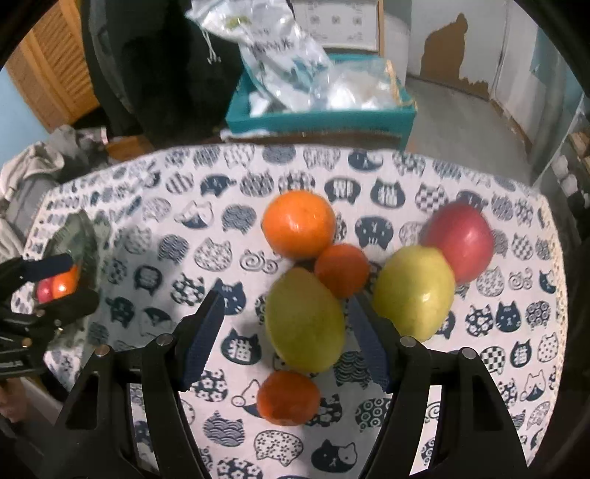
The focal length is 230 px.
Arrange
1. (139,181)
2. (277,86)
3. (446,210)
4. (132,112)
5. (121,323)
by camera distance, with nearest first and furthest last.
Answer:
(446,210) < (121,323) < (139,181) < (277,86) < (132,112)

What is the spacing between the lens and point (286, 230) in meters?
0.18

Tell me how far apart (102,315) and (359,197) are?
12.82 inches

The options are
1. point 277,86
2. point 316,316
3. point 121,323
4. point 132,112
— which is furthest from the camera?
point 132,112

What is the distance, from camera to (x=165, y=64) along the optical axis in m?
0.37

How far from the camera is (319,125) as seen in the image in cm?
35.9

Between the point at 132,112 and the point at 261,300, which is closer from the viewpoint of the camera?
the point at 261,300

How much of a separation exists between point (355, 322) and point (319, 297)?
52mm

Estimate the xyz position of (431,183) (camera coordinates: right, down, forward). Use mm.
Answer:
(163, -61, 210)

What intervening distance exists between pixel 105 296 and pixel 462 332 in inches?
15.45

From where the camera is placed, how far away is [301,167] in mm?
252

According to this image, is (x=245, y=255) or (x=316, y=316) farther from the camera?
(x=245, y=255)

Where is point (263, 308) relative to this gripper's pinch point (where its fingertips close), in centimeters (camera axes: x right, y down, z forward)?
(-2.2, 2.9, 7.7)

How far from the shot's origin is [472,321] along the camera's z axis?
0.16 meters

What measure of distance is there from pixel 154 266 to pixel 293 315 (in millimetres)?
176

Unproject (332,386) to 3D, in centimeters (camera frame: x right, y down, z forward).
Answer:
(4.1, 12.8, 16.4)

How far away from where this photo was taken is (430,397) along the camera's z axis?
13.7cm

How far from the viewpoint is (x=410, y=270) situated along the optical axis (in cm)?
14.5

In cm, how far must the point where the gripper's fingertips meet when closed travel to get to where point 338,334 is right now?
4.8

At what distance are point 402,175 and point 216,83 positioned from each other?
489 mm

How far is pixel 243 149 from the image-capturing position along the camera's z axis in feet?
0.89

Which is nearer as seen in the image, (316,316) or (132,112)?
(316,316)

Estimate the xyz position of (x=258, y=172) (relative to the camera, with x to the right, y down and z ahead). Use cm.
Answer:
(-3.2, -7.9, 26.2)

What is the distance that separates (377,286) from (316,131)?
304 millimetres

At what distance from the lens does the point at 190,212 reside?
25.6 centimetres

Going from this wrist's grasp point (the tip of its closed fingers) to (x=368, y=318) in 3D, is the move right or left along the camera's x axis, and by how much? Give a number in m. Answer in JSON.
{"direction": "right", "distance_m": 0.033}

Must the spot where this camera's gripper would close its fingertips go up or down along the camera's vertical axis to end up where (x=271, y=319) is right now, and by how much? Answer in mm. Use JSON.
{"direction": "down", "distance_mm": 19}
